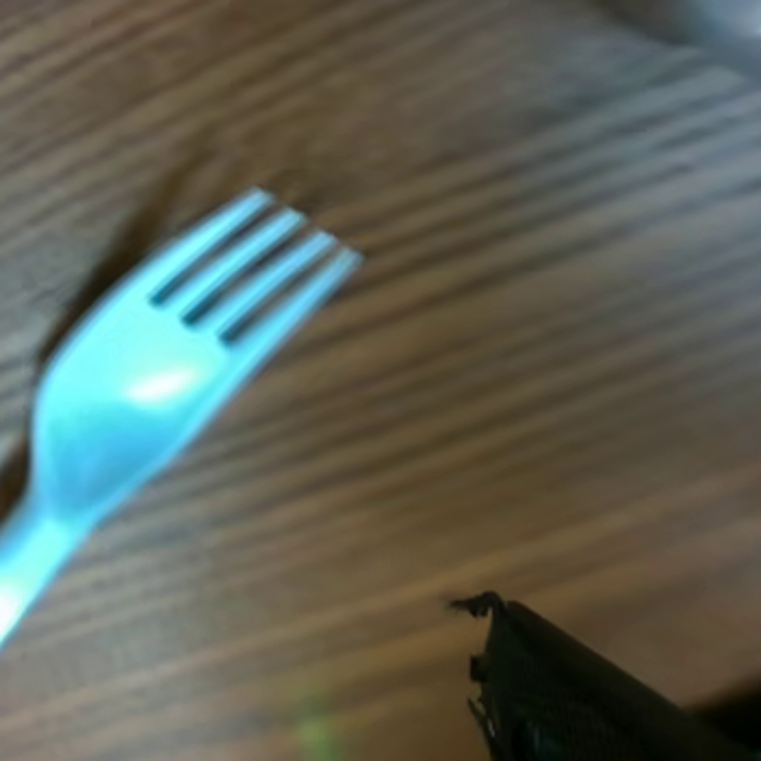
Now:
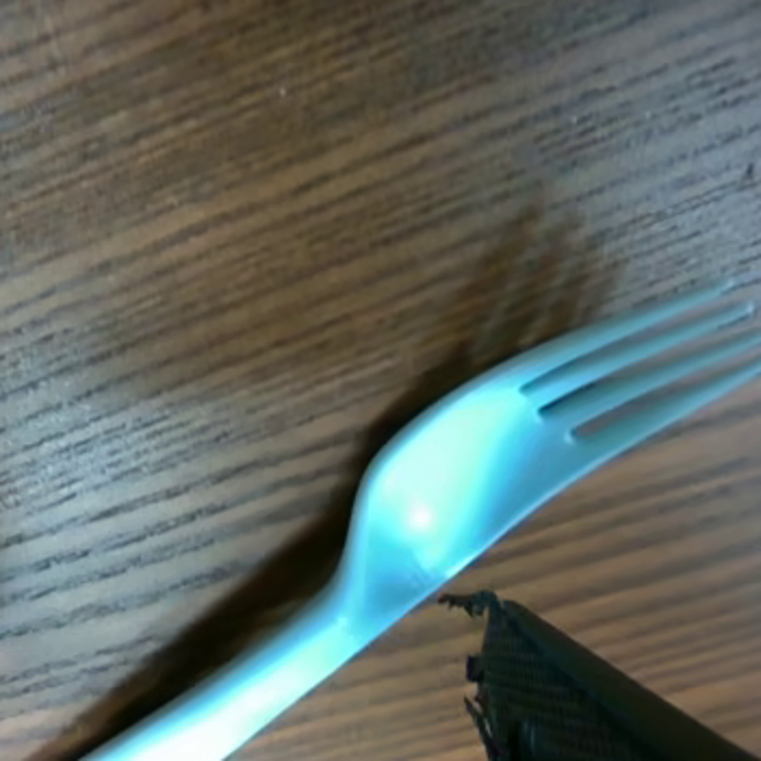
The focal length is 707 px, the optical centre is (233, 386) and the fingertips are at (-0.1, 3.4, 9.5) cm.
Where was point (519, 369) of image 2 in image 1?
[145, 282]
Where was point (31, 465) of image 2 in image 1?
out of view
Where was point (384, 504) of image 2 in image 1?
[55, 416]
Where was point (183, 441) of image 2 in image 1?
out of view
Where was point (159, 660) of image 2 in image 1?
out of view
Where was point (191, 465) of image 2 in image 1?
out of view
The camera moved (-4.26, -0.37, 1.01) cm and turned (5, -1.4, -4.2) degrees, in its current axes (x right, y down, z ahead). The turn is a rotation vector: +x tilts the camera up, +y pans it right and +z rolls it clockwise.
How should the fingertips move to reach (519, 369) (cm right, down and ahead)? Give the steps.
Match in image 1: (145, 282)
Lens distortion: small
Without the rotation = (145, 282) rotated by (-5, 1.4, 4.2) degrees = (169, 339)
Shift in x = 169 - 519 = -350 px
Pixels from centre = 169 - 233 = -64 px
Depth = (focal length * move right - pixels from centre * move ahead) / shift = (707 * (-4.26) - (-64) * 1.01) / (-350) = (-3011.82 - (-64.64)) / (-350) = -2947.18 / (-350) = 8.4 cm
Right of the camera = (x - centre x) * depth / focal length = (519 - 233) * 8.4 / 707 = 3.4 cm
Down from the camera = (y - centre y) * depth / focal length = (369 - 386) * 8.4 / 707 = -0.2 cm
From the fingertips = (right, down, depth) - fingertips = (3.4, -0.2, 8.4) - (-0.1, 3.4, 9.5) = (3.5, -3.6, -1.1) cm
Between the fingers? no
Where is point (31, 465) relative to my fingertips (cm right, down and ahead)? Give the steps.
Match in image 1: out of view, so can't triangulate
Depth by eye: about 8.8 cm
Right of the camera = (x - centre x) * depth / focal length = (31 - 233) * 8.8 / 707 = -2.5 cm
Down from the camera = (y - centre y) * depth / focal length = (465 - 386) * 8.8 / 707 = 1.0 cm
From the fingertips = (right, down, depth) - fingertips = (-2.5, 1.0, 8.8) - (-0.1, 3.4, 9.5) = (-2.4, -2.4, -0.7) cm
Between the fingers? no
